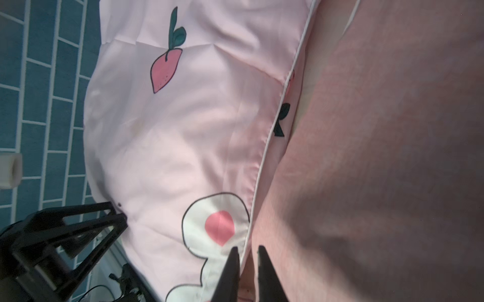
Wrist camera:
Input: The salmon pillowcase is on the left or the right of the end effector?
Output: left
Input: tcp to the salmon pillowcase along the approach axis, how far
Give it in inches.
Output: 3.4 inches
Input: Relative to the claw's center line in the wrist camera, how far up or down is the salmon pillowcase? Give it in inches.
Output: 2.7 inches up
